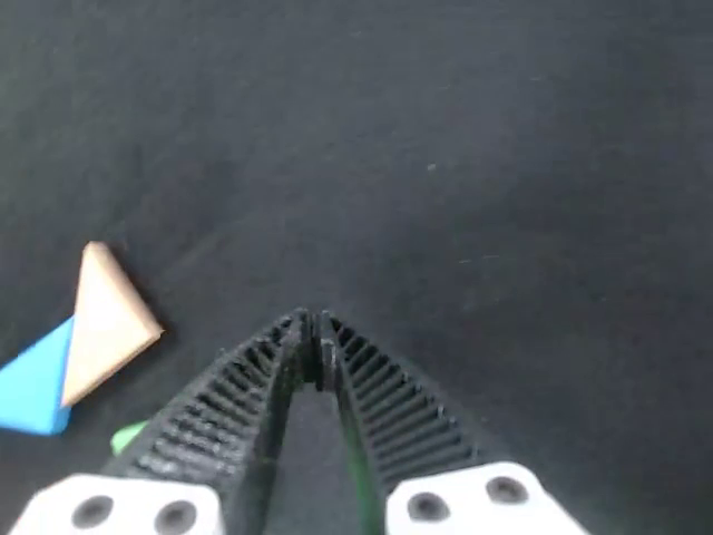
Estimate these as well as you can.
Tell me how far into the scene point (x=348, y=152) sits, measured from the camera.
=> 15.5 cm
Work out how far the tan triangle at (x=110, y=317) is from the camera's viewpoint.
=> 15.0 cm
Give me the depth of point (x=653, y=422).
=> 14.4 cm
Could you tell me how far apart point (x=585, y=478) and the tan triangle at (x=110, y=317) really are?
=> 14.5 cm
How far into the scene is point (x=585, y=478), counting from the camera?
=> 14.4 cm
How far is point (x=470, y=349) from me, looking through this camera?
=> 14.9 cm
